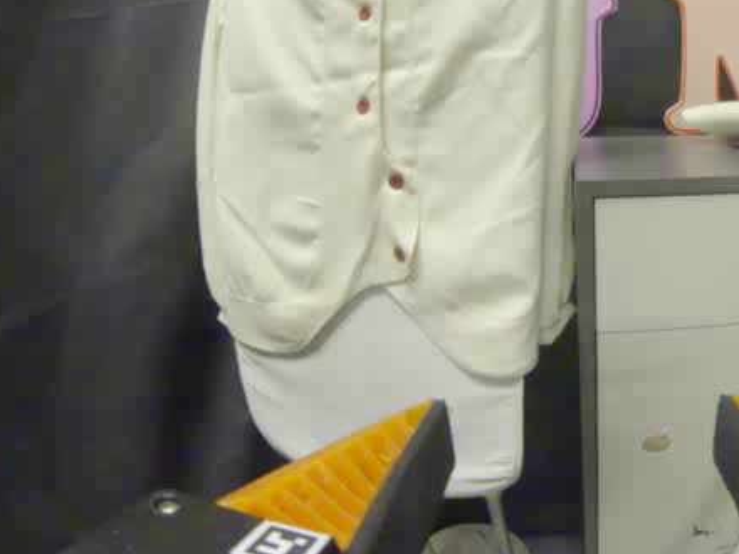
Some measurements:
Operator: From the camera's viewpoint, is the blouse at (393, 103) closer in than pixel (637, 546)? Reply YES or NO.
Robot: YES.
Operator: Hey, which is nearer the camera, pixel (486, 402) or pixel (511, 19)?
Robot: pixel (511, 19)
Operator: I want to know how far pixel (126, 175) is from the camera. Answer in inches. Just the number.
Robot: 27.2
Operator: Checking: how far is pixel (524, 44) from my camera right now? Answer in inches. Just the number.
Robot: 17.3
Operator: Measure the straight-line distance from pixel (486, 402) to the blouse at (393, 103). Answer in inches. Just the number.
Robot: 14.1
